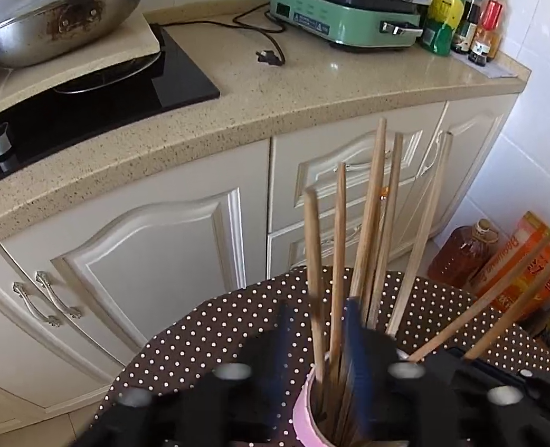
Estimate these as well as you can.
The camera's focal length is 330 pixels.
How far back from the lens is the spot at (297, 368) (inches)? Maybe 11.1 in.
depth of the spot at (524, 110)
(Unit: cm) Close to 70.5 cm.
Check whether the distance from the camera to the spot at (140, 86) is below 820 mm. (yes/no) yes
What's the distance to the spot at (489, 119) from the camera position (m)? The camera is 0.718 m from the spot at (489, 119).
